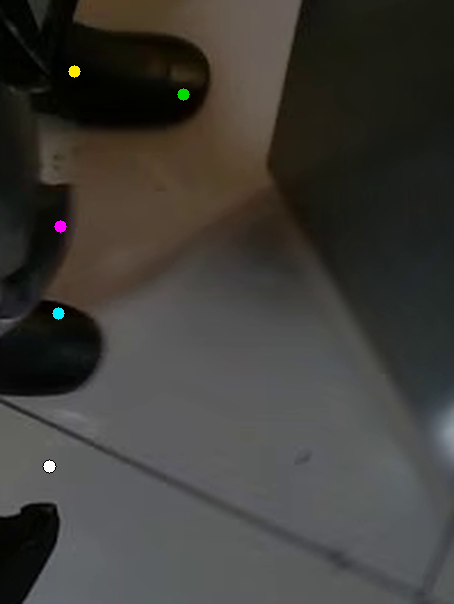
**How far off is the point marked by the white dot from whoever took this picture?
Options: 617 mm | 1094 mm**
617 mm

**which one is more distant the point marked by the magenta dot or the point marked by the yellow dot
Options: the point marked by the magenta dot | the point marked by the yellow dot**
the point marked by the yellow dot

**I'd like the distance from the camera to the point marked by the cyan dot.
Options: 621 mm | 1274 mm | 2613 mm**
621 mm

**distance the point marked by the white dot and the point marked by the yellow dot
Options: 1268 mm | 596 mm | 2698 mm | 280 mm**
280 mm

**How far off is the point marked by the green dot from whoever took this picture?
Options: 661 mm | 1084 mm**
661 mm

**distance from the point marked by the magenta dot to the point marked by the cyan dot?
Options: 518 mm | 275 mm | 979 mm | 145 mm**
275 mm

